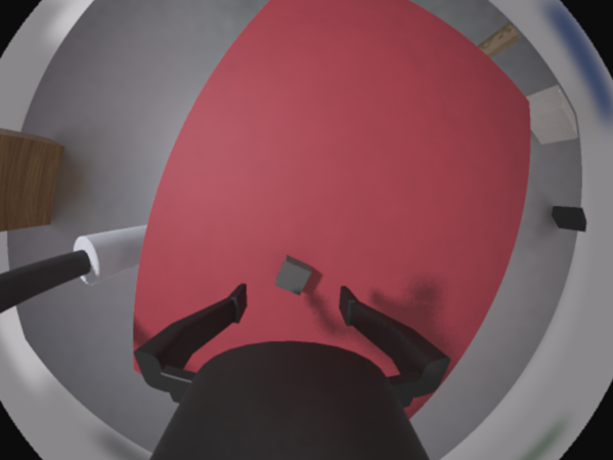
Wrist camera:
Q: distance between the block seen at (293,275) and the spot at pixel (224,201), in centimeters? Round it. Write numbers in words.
thirteen centimetres
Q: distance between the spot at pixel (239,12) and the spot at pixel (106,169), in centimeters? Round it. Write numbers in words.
one hundred fifty-eight centimetres
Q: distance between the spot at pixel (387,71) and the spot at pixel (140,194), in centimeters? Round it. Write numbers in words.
one hundred fifty centimetres
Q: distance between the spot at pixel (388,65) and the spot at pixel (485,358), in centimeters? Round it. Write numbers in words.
two hundred eighty centimetres
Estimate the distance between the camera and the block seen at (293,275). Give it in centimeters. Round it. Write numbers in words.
twenty-four centimetres
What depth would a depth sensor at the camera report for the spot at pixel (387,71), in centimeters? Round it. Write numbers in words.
twenty-five centimetres
